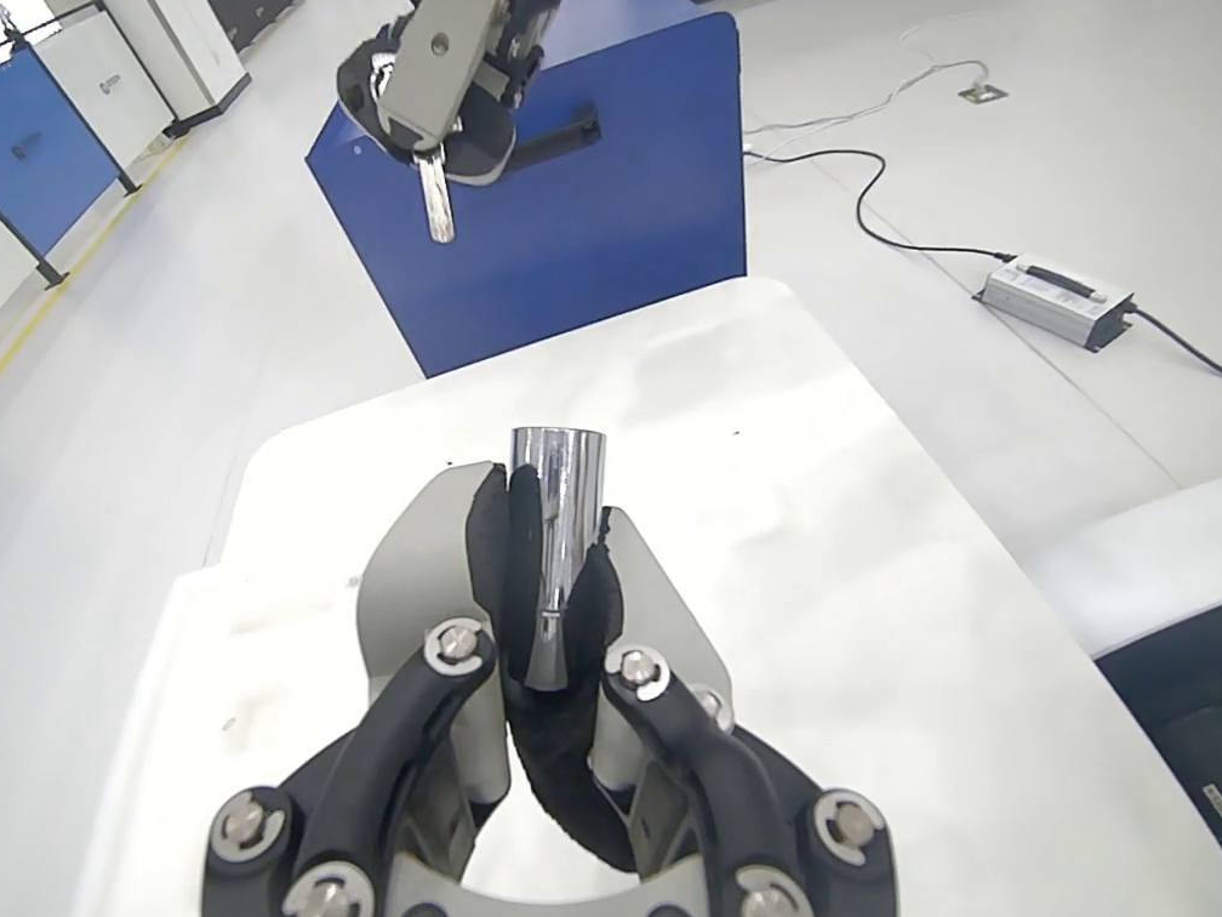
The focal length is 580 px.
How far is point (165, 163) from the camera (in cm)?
458.0
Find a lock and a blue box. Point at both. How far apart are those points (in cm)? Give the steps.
Lock: pixel (560, 480), depth ≈ 11.2 cm
Blue box: pixel (592, 237), depth ≈ 60.1 cm
Gap across the image ≈ 29.5 cm
Depth gap = 60.1 - 11.2 = 48.9 cm
Straight-line distance = √(gap across the image² + depth gap²) = √(29.5² + 48.9²) = 57.1 cm
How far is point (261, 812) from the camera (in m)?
0.07
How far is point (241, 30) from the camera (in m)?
5.40
